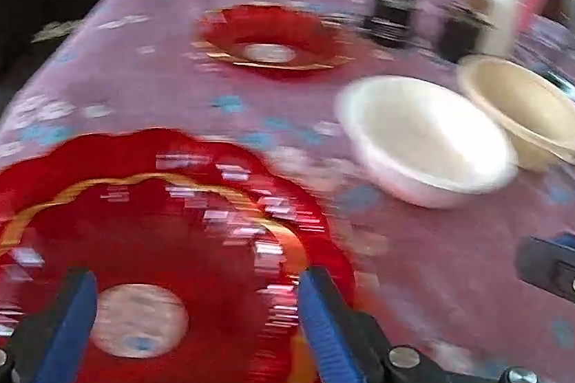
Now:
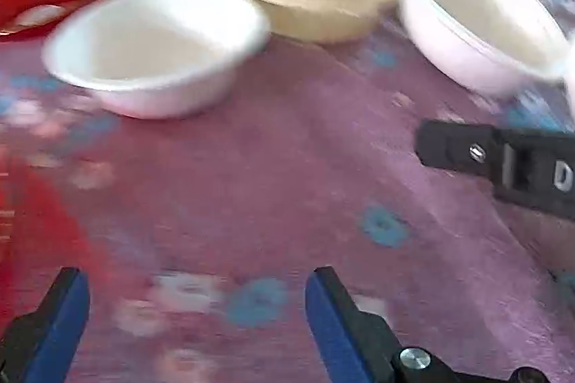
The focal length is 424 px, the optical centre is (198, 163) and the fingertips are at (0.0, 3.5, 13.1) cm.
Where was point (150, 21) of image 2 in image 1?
[411, 112]
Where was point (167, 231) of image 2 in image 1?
[434, 307]
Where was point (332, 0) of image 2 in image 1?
[542, 137]
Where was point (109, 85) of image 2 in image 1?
[399, 168]
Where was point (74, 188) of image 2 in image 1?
[355, 251]
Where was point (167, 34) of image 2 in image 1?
[426, 130]
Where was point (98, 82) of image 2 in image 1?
[391, 163]
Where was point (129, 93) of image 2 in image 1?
[412, 180]
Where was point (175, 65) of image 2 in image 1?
[441, 165]
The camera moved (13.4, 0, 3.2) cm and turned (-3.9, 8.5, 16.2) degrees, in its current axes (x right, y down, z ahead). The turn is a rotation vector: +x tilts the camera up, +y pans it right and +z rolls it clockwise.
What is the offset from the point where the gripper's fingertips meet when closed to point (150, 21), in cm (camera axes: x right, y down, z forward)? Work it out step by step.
Match in image 1: (411, 112)
Lens distortion: too large to triangulate
Depth ≈ 29.2 cm
Right of the camera ≈ -3.4 cm
Down from the camera ≈ -10.2 cm
Offset = (right, down, depth) − fingertips = (-3.4, -10.2, 29.2) − (0.0, 3.5, 13.1) = (-3.4, -13.7, 16.1) cm
Would closing now pinch that exact spot? no
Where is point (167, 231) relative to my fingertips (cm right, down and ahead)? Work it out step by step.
Match in image 1: (434, 307)
Lens distortion: too large to triangulate
Depth ≈ 19.6 cm
Right of the camera = (x − centre x) × depth / focal length = (167 − 198) × 19.6 / 424 = -1.4 cm
Down from the camera = (y − centre y) × depth / focal length = (231 − 163) × 19.6 / 424 = 3.1 cm
Offset = (right, down, depth) − fingertips = (-1.4, 3.1, 19.6) − (0.0, 3.5, 13.1) = (-1.4, -0.4, 6.5) cm
Would closing now pinch that exact spot? no
